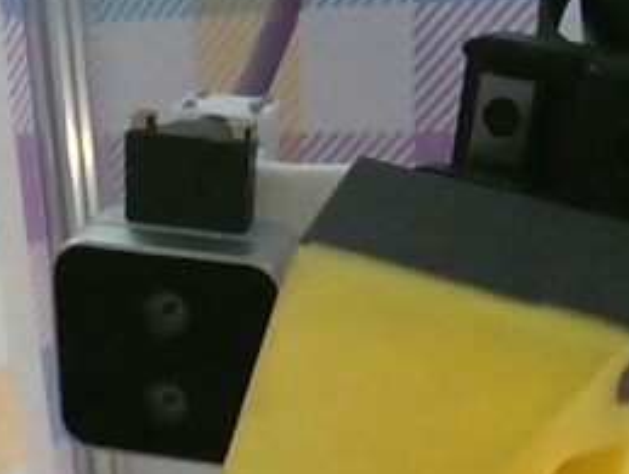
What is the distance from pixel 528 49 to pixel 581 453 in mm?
78

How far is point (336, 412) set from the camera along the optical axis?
84 mm

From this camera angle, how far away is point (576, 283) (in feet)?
0.300

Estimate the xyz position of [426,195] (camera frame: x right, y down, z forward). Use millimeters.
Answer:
(13, -4, 111)

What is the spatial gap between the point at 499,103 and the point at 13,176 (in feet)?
2.243

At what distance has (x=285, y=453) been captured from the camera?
3.27 inches

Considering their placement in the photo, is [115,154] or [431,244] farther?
[115,154]

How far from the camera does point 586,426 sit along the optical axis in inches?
3.07

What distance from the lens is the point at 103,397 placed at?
0.171 meters

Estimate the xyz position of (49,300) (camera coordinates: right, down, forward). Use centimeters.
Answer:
(-22.5, 5.5, 81.6)

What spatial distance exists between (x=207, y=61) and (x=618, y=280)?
69.4 centimetres

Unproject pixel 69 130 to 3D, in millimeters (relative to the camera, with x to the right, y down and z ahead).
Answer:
(-198, -84, 791)

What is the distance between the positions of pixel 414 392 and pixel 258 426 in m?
0.015

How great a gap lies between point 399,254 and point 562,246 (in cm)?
1.7

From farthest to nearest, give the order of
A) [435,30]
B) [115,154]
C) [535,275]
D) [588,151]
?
[115,154] > [435,30] > [588,151] > [535,275]

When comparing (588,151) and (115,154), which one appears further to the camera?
(115,154)

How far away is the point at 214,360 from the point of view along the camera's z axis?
0.540 feet

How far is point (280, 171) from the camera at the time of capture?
0.570ft

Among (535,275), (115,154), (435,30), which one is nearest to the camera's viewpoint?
(535,275)

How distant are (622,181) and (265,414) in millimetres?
70

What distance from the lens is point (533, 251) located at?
3.87 inches

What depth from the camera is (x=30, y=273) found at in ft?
2.611
